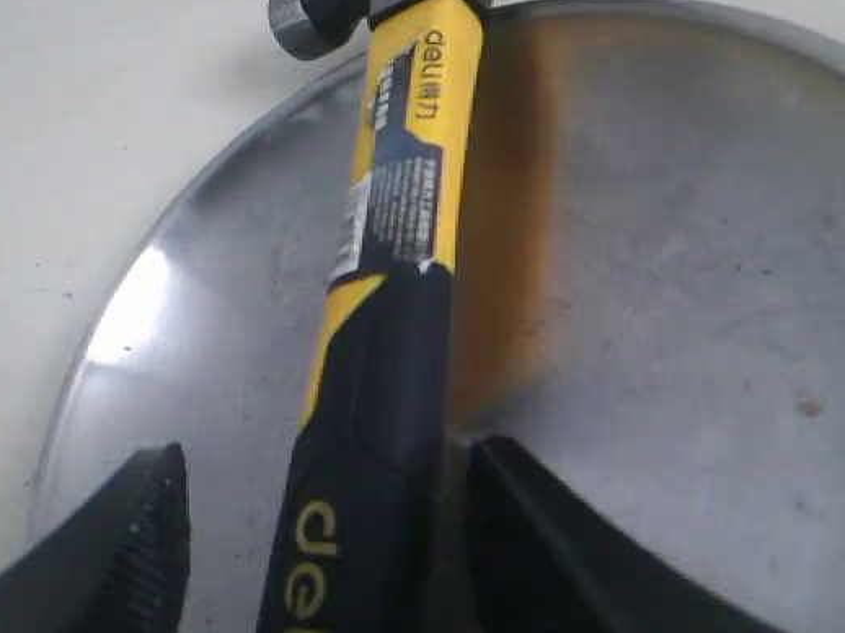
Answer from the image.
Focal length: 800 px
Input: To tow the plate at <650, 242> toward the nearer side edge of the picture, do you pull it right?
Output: yes
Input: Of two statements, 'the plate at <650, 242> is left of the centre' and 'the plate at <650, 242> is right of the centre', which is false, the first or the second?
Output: the first
